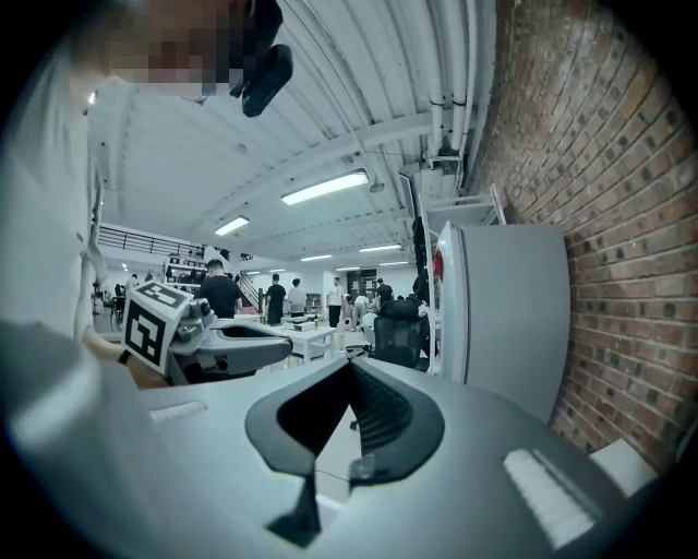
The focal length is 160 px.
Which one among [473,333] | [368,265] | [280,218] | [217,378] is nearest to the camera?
[217,378]

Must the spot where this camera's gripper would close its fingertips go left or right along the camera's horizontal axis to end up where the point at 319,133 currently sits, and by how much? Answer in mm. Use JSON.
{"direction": "left", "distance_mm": 340}

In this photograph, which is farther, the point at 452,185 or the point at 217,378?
the point at 452,185

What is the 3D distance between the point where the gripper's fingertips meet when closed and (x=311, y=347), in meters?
2.19

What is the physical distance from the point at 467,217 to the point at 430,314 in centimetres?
85.6

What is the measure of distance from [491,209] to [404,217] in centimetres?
224.7

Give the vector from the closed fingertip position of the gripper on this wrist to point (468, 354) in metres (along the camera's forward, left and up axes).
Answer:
(0.415, -0.461, -0.243)

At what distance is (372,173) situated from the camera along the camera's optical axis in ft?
6.46

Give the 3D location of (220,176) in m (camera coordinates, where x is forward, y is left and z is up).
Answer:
(1.829, 1.924, 1.503)

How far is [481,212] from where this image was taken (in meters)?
1.05

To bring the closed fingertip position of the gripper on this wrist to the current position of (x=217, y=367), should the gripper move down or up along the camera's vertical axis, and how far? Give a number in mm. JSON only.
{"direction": "down", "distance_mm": 34}

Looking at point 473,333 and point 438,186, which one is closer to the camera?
point 473,333

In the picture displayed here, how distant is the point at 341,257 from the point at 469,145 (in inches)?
140.86

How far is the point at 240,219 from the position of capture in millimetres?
2592

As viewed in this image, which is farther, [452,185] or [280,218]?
[280,218]

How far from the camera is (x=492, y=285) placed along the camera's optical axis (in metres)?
0.51

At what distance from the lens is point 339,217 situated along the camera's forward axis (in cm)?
350.1

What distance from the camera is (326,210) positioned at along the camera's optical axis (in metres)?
3.13

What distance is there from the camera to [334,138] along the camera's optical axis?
152.7 centimetres

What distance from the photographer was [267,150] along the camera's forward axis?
1.58 meters

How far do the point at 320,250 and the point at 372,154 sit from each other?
2.95m

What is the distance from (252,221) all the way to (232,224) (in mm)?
605

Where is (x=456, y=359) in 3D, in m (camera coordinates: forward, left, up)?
(0.544, -0.417, -0.324)

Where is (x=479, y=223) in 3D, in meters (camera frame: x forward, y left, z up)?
(1.204, -1.142, 0.483)

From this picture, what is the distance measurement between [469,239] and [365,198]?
2.56m

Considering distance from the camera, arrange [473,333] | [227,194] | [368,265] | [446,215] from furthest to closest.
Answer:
[368,265]
[227,194]
[446,215]
[473,333]

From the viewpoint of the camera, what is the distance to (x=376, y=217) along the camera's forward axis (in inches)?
130.95
